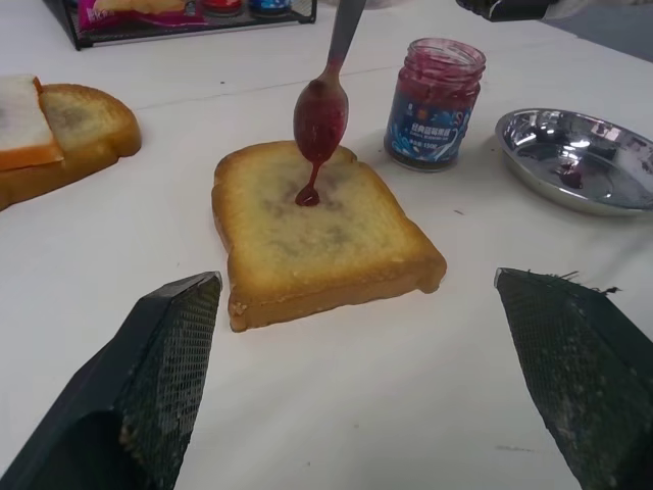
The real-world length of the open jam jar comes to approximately 94 mm.
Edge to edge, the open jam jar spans 57 mm.
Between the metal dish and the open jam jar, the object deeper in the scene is the metal dish.
